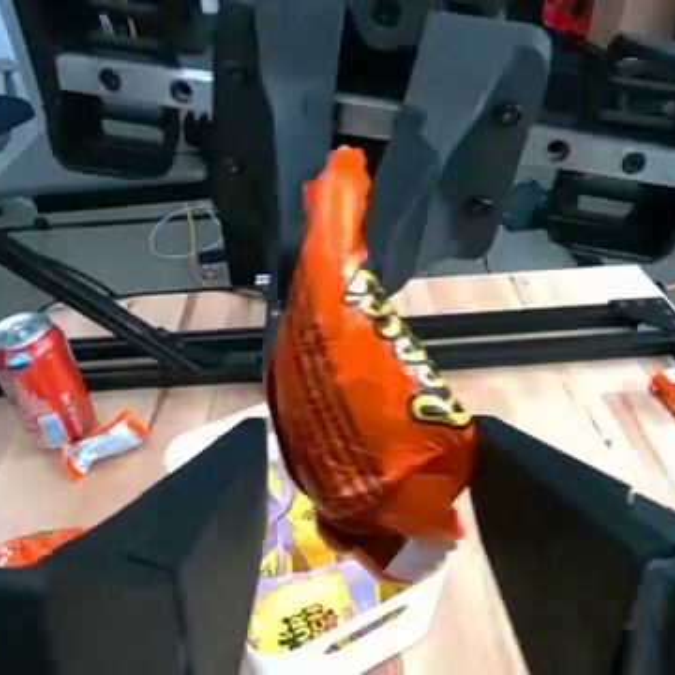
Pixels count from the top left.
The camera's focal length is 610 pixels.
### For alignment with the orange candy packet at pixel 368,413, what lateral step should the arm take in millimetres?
left 3 mm

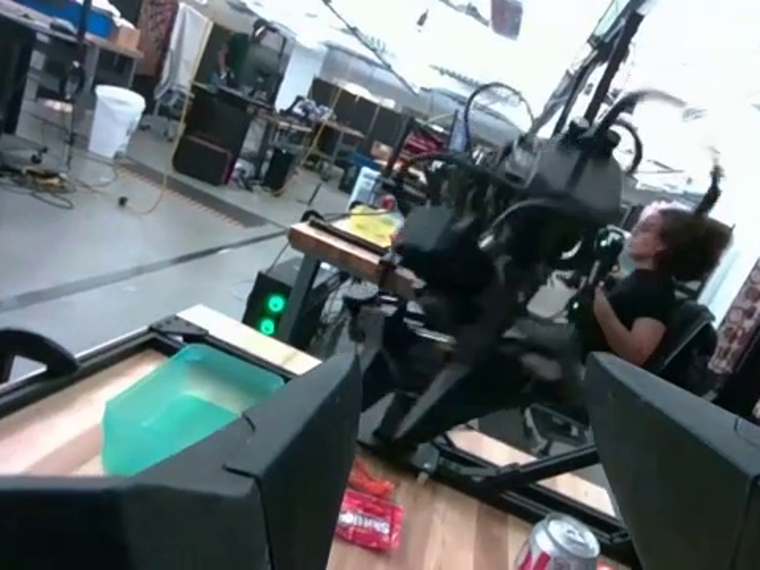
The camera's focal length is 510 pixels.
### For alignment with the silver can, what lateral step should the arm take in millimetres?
right 107 mm

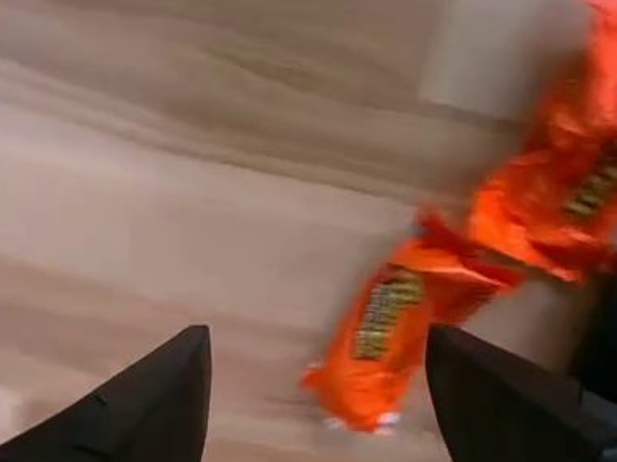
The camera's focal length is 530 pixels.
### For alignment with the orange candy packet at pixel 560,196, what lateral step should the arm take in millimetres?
right 72 mm

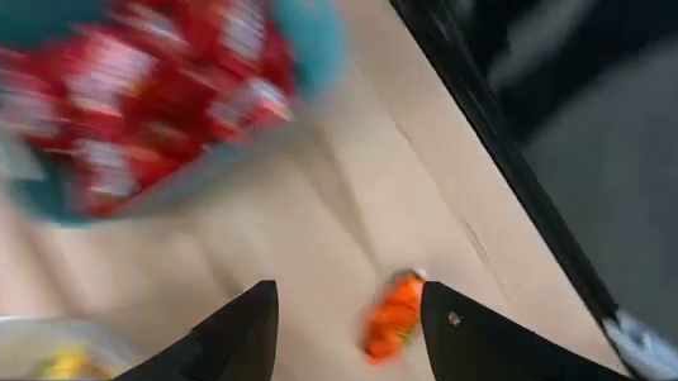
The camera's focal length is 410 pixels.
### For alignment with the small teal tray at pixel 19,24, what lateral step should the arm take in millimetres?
left 189 mm

